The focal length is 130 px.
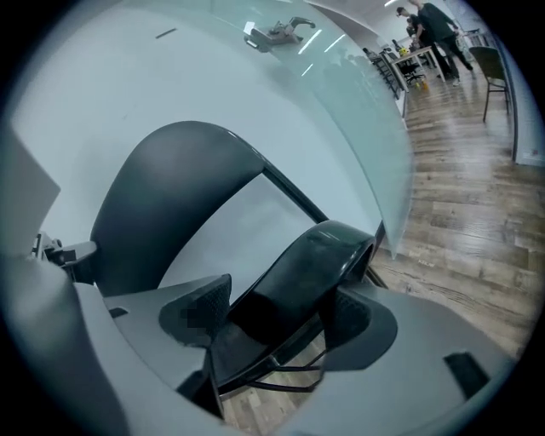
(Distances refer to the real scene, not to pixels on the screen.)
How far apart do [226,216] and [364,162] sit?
0.443 metres

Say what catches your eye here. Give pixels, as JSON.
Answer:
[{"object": "backrest", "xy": [170, 196]}]

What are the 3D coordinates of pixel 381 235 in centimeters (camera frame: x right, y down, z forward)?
(68.6, 11.5, 65.5)

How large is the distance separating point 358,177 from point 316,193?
0.260 metres

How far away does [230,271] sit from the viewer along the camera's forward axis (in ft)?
1.071

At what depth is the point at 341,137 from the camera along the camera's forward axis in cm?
42.2

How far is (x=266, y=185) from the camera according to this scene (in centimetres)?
34.1

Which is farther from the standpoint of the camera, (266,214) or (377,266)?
(377,266)

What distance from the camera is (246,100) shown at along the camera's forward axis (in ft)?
0.932

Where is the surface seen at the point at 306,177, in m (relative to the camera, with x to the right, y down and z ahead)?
(0.108, -0.124, 0.387)

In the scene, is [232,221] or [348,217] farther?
[348,217]

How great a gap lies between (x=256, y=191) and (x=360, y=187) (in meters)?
0.472

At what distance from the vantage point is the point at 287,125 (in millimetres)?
340

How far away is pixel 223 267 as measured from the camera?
0.318 metres

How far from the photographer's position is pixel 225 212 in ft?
1.018

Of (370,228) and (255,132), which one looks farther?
(370,228)

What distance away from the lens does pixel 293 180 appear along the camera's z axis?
370 mm

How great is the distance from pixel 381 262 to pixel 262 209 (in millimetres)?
756
